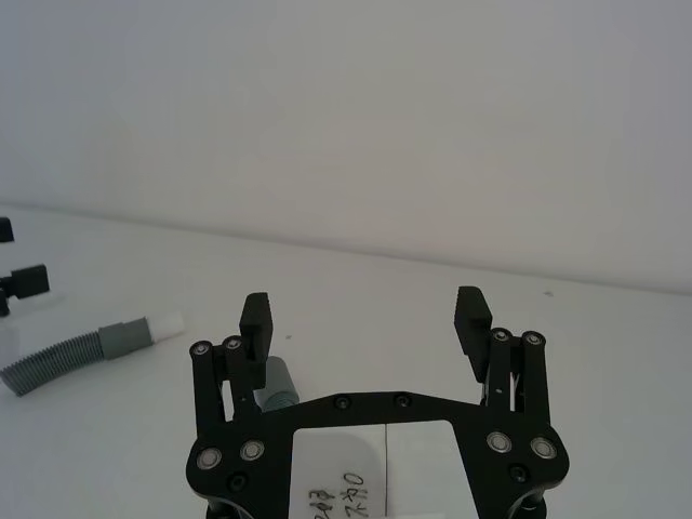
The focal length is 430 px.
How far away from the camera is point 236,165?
460mm

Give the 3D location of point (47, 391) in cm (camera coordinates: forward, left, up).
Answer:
(30.8, 22.0, -9.7)

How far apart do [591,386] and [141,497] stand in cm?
33.1

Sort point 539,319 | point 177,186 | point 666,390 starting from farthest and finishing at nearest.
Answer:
point 177,186 → point 539,319 → point 666,390

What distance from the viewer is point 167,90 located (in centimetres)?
42.8

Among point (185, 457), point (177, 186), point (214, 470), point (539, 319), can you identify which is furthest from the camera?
point (177, 186)

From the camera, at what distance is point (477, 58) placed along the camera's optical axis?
35.7 centimetres

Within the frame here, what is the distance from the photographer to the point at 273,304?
0.398m

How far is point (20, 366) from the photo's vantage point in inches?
11.76

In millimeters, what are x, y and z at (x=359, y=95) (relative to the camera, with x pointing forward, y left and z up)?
(393, -10, 152)

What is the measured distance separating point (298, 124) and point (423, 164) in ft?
0.423

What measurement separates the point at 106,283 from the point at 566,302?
45.3 centimetres

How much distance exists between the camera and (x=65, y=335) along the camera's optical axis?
0.353 m

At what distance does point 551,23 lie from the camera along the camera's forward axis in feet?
1.096

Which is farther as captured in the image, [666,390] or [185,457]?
[666,390]

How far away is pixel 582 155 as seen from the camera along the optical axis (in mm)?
387

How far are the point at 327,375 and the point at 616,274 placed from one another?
331mm

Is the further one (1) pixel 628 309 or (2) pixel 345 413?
(1) pixel 628 309

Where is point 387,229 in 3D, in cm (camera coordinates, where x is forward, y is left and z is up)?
(46.4, -4.3, 3.2)

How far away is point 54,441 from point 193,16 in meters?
0.361

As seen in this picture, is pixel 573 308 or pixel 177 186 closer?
pixel 573 308

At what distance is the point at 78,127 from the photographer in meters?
0.468

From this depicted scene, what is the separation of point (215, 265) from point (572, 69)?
0.376m
